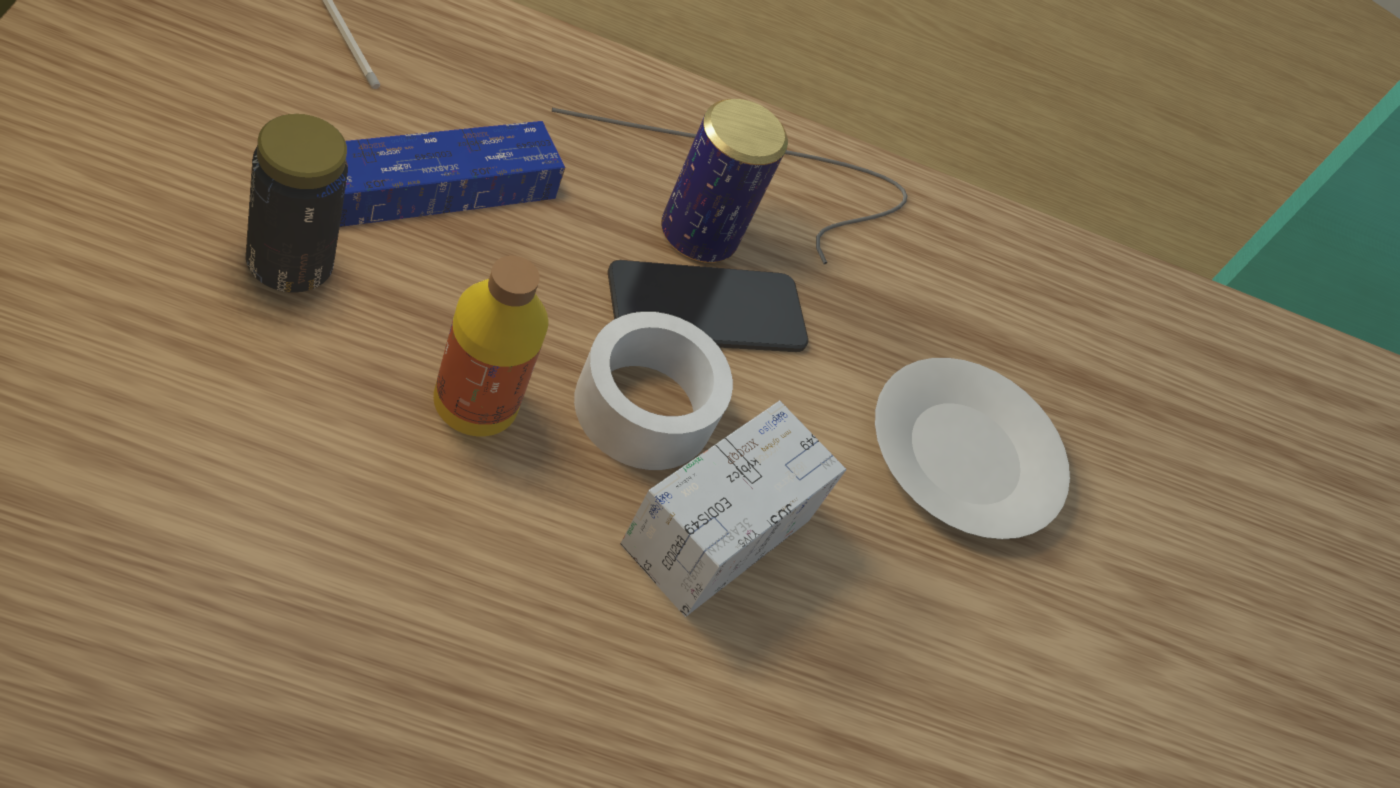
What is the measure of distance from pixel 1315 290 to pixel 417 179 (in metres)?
1.626

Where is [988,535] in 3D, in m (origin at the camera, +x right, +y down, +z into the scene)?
(0.211, 0.103, 1.012)

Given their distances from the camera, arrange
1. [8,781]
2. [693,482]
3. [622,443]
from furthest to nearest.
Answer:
[622,443] → [693,482] → [8,781]

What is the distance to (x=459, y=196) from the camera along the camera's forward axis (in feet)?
3.410

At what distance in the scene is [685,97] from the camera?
3.961ft

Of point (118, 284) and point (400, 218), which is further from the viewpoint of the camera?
point (400, 218)

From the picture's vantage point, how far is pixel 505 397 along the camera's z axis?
36.00 inches

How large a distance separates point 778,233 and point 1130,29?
7.749ft

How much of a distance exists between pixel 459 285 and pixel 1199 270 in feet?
6.960

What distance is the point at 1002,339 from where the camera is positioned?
115.6cm

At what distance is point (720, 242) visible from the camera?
3.542 feet

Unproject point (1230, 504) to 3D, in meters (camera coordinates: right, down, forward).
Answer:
(0.432, 0.090, 1.128)

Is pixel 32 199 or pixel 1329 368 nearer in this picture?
pixel 32 199

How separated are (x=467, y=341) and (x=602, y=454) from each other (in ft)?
0.477

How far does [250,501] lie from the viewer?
86.9cm

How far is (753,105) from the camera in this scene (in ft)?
3.412

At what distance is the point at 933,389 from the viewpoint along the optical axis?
42.79 inches

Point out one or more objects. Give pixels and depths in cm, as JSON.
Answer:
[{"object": "jar", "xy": [295, 202], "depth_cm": 88.6}]
